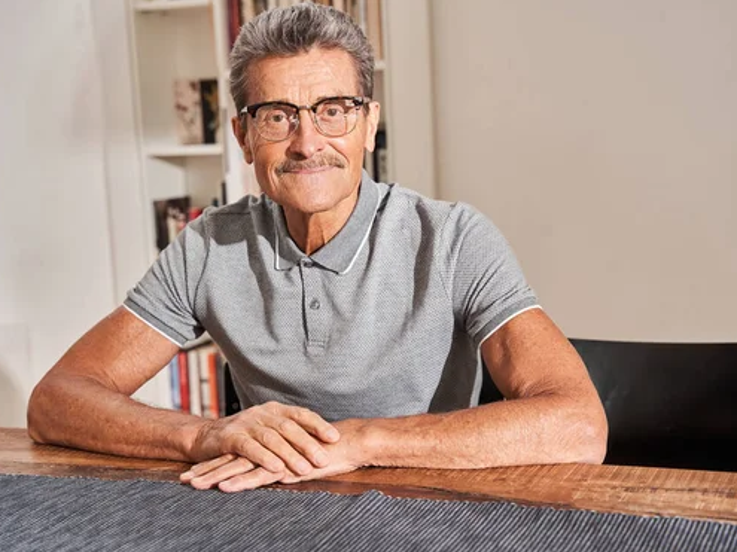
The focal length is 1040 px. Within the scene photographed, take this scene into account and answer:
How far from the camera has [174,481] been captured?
131cm

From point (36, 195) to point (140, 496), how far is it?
256cm

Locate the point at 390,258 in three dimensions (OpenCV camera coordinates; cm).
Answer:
(4, -3, 172)

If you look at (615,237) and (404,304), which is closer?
(404,304)

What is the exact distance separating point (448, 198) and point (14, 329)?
59.1 inches

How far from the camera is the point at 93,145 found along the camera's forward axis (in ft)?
11.9

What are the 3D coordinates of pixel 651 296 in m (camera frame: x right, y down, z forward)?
(0.82, 0.06, 3.00)

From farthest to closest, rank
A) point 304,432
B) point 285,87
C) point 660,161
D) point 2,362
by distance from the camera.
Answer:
point 2,362
point 660,161
point 285,87
point 304,432

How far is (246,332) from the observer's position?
174 cm

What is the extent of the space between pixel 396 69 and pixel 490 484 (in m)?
1.97

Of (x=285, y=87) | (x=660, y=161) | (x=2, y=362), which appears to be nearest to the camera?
(x=285, y=87)

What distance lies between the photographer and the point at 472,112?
3.14 meters

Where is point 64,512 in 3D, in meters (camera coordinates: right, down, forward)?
(-0.35, 0.27, 1.20)

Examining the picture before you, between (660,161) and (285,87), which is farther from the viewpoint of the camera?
(660,161)

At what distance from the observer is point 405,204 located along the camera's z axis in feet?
5.86

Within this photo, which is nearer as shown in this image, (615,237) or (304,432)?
(304,432)

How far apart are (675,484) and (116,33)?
278 centimetres

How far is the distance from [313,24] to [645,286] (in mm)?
1680

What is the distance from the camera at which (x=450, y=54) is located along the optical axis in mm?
3140

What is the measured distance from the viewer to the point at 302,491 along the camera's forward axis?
1238 millimetres

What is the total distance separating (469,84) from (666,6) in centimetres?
60

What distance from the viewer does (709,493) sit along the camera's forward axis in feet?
3.76

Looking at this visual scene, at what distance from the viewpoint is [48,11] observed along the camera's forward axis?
140 inches
